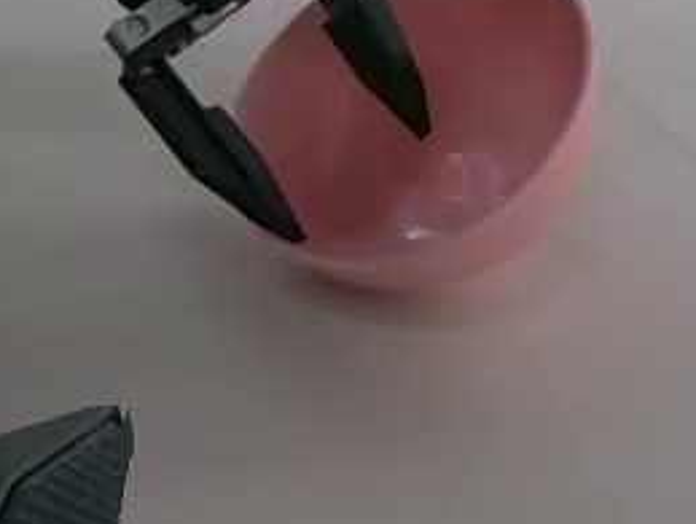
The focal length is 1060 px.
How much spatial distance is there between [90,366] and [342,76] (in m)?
0.141

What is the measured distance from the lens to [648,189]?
0.459 metres

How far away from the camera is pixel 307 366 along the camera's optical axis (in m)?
0.341

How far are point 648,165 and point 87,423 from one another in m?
0.420

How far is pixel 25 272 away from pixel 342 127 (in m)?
0.125

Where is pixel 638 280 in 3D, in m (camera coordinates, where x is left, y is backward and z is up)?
(-0.110, -0.400, -0.007)

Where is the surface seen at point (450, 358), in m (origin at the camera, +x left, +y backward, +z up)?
(-0.034, -0.351, -0.032)

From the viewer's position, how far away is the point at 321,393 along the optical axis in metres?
0.332

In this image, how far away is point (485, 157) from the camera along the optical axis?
38.8 centimetres

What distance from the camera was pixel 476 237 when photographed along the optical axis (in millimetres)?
334

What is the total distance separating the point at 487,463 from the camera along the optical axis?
1.020ft

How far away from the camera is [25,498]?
0.075m

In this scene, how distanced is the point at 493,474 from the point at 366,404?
4.6 centimetres

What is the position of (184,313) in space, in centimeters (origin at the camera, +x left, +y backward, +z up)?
(5.5, -36.0, -1.8)

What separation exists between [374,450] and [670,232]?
7.28 inches

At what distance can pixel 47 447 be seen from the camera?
0.277 feet

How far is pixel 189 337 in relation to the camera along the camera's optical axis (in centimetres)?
34.9
